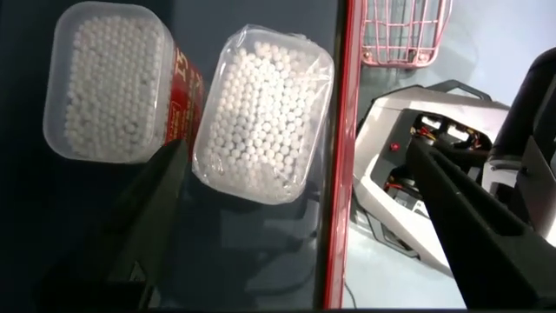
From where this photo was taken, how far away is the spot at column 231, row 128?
~148 millimetres.
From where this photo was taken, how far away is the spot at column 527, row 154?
~315 millimetres.
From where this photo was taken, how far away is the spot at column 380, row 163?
~984 millimetres.
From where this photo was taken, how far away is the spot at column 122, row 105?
~148 millimetres.
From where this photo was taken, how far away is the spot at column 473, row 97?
~990 millimetres.
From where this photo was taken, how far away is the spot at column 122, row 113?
~148 millimetres.
